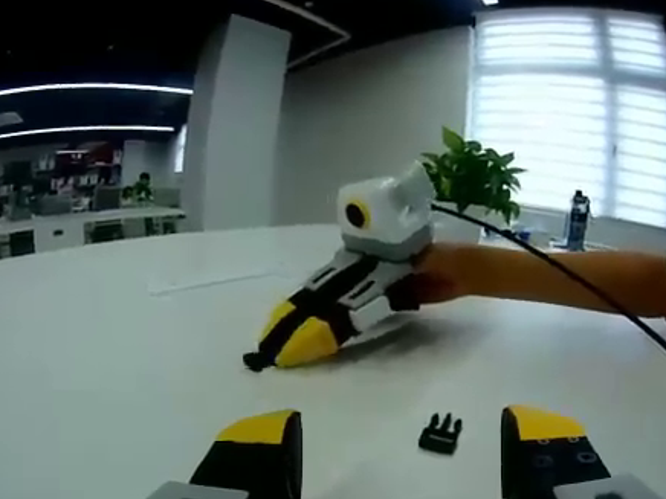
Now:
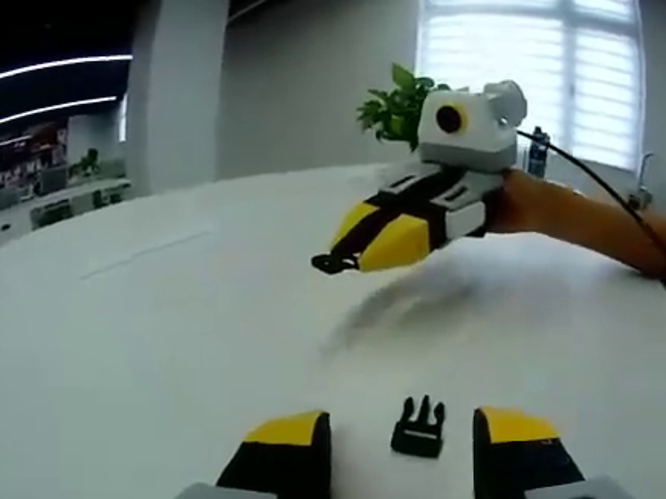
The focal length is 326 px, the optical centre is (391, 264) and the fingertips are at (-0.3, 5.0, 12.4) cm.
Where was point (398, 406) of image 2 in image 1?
[427, 419]
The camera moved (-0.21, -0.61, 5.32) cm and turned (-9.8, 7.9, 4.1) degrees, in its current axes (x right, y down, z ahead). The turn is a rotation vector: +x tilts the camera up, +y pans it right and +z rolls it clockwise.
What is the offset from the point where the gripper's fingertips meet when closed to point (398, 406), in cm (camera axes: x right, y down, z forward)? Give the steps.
Match in image 1: (427, 419)
Lens distortion: too large to triangulate
Depth ≈ 14.4 cm
Right of the camera ≈ 0.3 cm
Down from the camera ≈ 6.7 cm
From the fingertips = (right, down, depth) − fingertips = (0.3, 6.7, 14.4) − (-0.3, 5.0, 12.4) = (0.6, 1.7, 2.0) cm
Would the fingertips close on that exact spot? no
